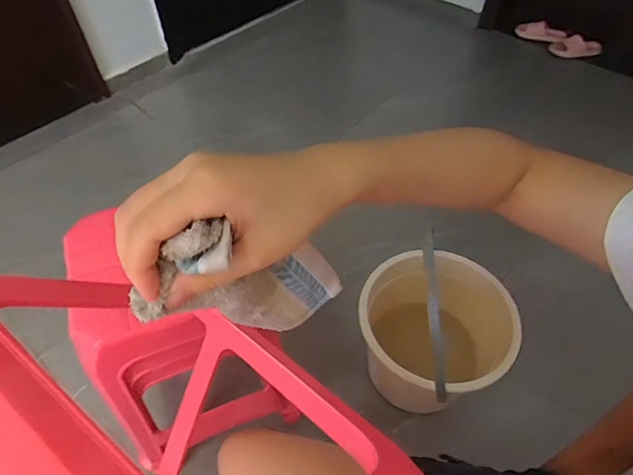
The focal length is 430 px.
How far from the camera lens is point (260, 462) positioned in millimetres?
524

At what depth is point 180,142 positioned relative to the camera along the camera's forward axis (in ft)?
6.82

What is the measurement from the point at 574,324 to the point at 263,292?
1054 mm

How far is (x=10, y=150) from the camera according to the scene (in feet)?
4.83

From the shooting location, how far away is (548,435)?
42.50 inches

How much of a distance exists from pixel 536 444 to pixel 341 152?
1142 millimetres

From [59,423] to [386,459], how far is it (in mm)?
236

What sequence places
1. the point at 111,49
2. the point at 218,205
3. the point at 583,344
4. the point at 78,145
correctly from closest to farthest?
the point at 218,205 < the point at 583,344 < the point at 78,145 < the point at 111,49

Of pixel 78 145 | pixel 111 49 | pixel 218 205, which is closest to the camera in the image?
pixel 218 205

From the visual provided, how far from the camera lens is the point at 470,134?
0.33 m

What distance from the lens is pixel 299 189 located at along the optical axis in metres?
0.23

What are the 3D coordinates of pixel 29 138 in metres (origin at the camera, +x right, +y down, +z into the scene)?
(-1.000, -0.344, 1.484)

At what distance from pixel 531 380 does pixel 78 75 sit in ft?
6.29

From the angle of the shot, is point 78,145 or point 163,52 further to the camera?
point 163,52

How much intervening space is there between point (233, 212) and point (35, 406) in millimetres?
154

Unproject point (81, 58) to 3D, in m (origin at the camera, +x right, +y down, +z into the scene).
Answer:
(-0.907, -0.690, 1.643)

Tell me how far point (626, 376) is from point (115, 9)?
82.02 inches

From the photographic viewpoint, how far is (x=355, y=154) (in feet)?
0.86

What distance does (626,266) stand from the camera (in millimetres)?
276

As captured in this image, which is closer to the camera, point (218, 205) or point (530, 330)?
point (218, 205)

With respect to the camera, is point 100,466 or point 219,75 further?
point 219,75

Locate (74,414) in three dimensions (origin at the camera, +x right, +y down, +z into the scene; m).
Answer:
(-0.134, 0.098, 0.237)

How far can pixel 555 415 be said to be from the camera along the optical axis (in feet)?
3.56
